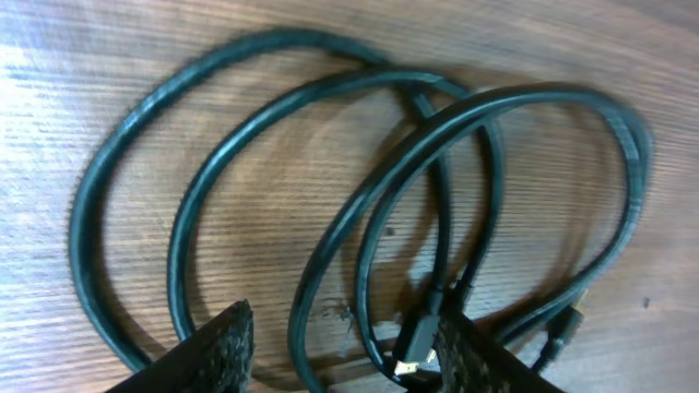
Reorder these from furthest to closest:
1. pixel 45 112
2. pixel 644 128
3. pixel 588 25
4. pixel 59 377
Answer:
pixel 644 128 → pixel 588 25 → pixel 59 377 → pixel 45 112

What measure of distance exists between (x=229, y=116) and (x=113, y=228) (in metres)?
0.046

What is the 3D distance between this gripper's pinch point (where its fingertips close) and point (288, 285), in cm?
3.5

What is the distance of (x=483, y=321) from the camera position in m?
0.165

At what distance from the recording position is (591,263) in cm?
17.5

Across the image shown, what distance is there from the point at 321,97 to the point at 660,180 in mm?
183

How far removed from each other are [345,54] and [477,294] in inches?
4.60

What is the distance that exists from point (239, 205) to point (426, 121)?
63mm

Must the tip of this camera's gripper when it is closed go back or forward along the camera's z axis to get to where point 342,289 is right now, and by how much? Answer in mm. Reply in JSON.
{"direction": "forward", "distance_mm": 37}

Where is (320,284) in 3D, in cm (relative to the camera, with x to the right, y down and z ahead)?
(-1.1, 3.1, 12.8)

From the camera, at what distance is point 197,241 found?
0.108 meters

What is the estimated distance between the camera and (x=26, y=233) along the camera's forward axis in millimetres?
92

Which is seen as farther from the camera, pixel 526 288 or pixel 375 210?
pixel 526 288

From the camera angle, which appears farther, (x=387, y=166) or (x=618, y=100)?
(x=618, y=100)

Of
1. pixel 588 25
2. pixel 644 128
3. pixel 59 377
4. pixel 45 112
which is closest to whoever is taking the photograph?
pixel 45 112

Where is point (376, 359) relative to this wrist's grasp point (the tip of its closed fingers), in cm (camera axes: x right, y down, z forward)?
(1.1, 3.1, 4.6)

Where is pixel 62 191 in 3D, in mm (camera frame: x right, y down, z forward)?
(-75, -2, 92)

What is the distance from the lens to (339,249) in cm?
12.6

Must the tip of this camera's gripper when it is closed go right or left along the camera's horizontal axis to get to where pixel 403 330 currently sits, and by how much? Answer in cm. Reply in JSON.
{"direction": "right", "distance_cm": 2.1}

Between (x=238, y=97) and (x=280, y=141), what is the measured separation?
17 millimetres

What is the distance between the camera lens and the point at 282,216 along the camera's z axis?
115mm

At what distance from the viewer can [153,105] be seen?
3.58 inches

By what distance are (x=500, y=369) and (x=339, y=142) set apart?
0.077m

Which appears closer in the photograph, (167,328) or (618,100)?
(167,328)

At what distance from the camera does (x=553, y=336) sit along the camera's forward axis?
17.4 cm

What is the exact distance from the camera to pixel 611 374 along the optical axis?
0.740 ft

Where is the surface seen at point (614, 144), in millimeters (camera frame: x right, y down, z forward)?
(119, -24, 158)
